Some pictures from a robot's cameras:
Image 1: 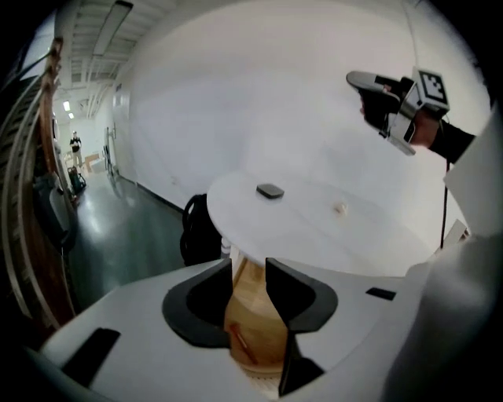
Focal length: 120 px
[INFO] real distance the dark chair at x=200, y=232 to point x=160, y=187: 925 millimeters.
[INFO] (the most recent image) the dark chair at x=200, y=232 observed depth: 851 millimeters.
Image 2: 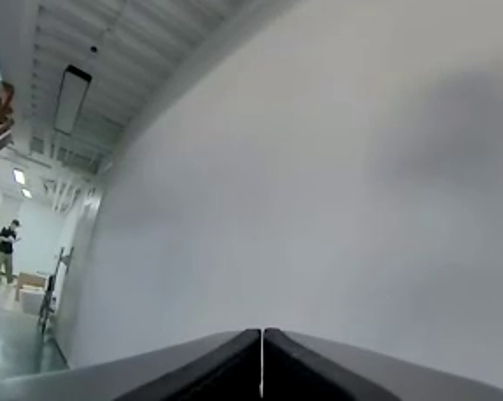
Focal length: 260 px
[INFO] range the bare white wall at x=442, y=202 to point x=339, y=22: 544 millimeters.
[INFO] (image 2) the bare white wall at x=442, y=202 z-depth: 316 millimeters.
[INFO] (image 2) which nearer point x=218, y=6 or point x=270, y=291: Point x=270, y=291.
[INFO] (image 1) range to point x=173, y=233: 1121 millimeters.
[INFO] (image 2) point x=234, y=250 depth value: 638 millimeters.
